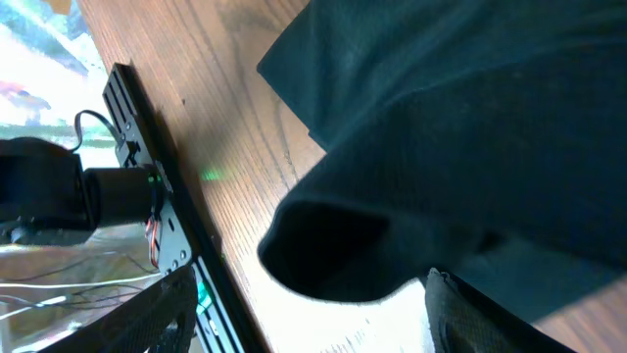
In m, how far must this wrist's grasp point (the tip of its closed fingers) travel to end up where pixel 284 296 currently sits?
0.194

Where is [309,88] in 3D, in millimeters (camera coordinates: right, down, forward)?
(-1, -66, 242)

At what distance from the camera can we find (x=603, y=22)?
0.475 ft

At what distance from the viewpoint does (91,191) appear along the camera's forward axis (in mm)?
300

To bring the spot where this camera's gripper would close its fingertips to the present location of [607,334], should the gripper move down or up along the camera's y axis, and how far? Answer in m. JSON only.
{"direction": "down", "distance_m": 0.041}

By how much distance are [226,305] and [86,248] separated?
140.5cm

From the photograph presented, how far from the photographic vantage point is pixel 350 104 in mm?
224

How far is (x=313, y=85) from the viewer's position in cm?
23.9

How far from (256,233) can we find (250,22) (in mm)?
196

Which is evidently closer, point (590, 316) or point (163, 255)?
point (590, 316)

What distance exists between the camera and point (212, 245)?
1.093 feet

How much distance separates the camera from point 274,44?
0.261m

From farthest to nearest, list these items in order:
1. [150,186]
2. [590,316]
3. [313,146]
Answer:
[150,186], [313,146], [590,316]

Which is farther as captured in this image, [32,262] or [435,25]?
[32,262]

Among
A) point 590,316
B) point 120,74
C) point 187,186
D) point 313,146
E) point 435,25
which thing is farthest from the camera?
point 120,74

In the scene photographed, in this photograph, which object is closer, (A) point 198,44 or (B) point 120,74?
(A) point 198,44

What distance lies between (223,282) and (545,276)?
264mm

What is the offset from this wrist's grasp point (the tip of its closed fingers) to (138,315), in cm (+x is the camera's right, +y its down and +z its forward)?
(-3.5, -0.6, -3.0)

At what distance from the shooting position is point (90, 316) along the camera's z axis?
1.222m

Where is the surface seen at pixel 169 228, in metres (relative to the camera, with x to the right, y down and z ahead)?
(-0.148, 0.057, 0.334)

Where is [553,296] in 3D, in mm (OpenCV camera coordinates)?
(121, 61, 157)

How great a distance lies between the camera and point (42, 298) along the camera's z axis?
3.736ft

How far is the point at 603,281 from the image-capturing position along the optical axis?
0.147 m

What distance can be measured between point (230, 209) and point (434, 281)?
25.3 centimetres

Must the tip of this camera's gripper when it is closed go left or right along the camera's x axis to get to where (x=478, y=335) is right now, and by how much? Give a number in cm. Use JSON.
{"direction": "right", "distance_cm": 3.6}

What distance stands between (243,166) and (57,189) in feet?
0.530

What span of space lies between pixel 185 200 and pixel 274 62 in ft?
0.604
